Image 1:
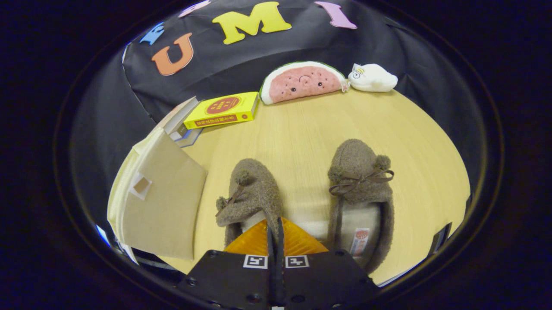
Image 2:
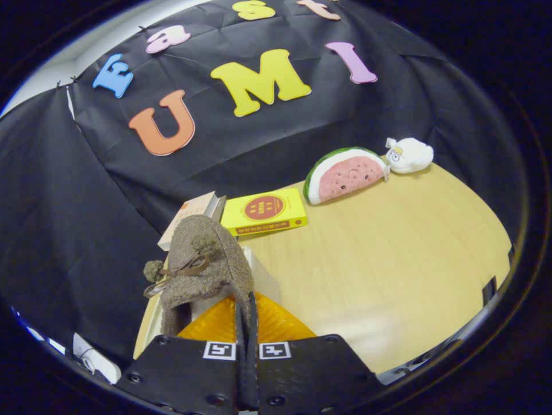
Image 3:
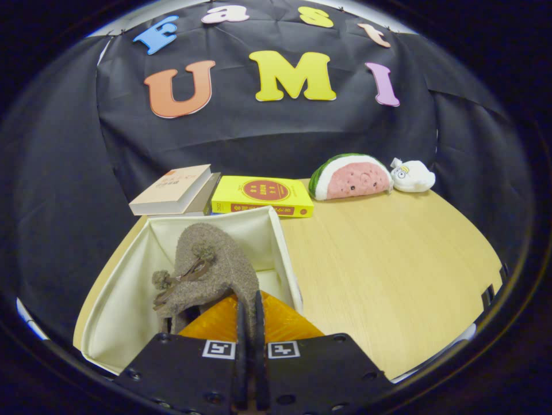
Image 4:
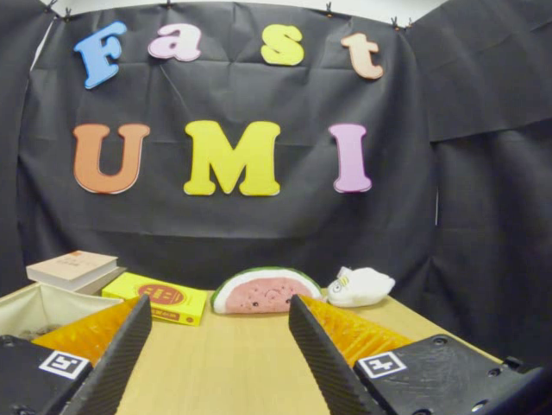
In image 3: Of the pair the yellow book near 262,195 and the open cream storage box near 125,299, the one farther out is the yellow book.
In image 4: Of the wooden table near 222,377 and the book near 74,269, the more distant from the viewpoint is the book.
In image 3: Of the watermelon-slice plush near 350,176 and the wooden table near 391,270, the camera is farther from the watermelon-slice plush.
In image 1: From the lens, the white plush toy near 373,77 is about 12.1 inches away.
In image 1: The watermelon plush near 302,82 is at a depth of 14.8 inches.
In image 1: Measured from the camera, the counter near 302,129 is 12.7 inches away.
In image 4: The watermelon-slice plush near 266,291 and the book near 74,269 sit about 20.5 inches from each other.
